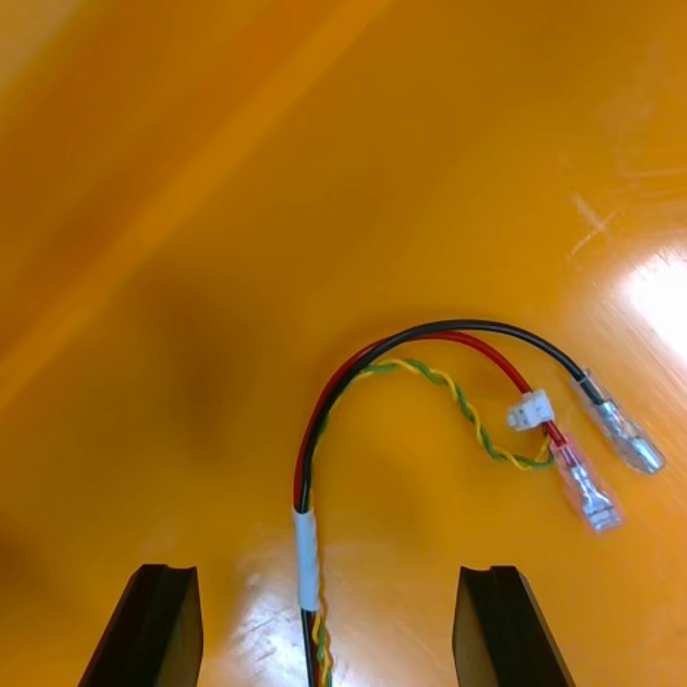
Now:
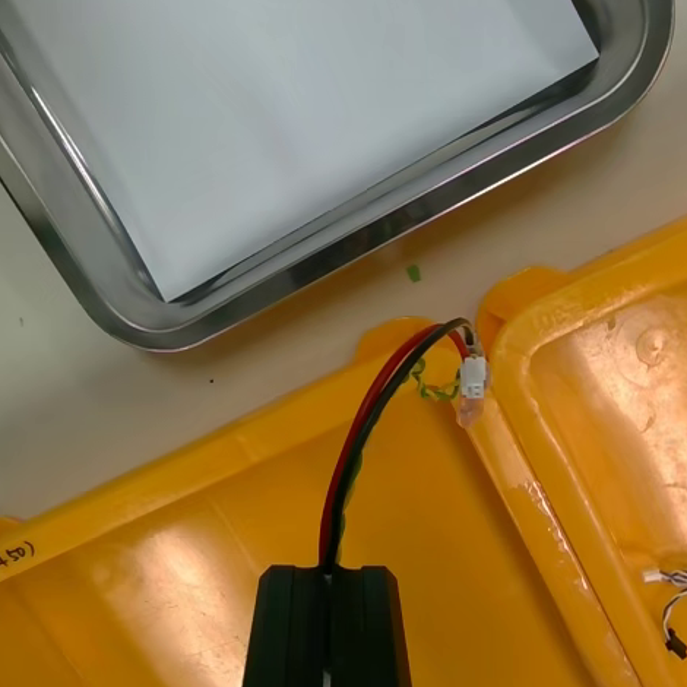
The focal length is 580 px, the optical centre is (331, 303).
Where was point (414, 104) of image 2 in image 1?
out of view
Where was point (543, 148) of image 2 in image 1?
out of view
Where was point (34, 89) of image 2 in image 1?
out of view
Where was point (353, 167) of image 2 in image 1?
out of view
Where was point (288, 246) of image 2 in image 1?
out of view
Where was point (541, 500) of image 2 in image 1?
out of view
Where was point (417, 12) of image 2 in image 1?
out of view
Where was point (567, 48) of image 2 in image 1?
out of view
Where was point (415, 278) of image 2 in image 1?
out of view
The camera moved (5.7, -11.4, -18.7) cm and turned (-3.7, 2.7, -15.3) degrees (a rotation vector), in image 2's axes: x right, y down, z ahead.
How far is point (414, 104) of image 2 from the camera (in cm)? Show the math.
In image 1: out of view, so can't triangulate
Depth by eye ≈ 24.4 cm
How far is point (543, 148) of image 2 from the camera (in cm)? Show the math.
In image 1: out of view, so can't triangulate
Depth by eye ≈ 21.8 cm
